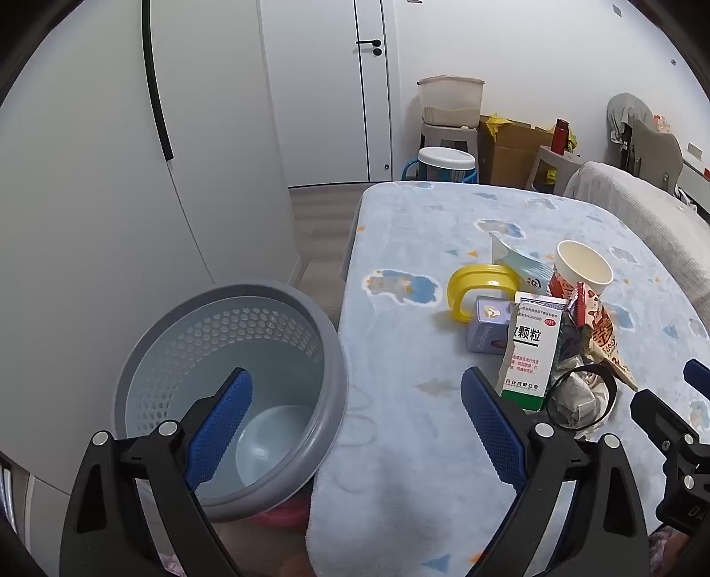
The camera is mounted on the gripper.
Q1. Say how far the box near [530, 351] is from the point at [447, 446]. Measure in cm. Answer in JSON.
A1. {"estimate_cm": 9.3}

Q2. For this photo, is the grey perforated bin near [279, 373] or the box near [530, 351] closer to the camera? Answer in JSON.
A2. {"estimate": "box"}

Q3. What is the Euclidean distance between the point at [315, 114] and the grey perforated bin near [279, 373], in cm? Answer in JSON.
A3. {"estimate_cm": 168.3}

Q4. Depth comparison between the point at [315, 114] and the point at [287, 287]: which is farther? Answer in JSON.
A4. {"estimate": "point at [315, 114]"}

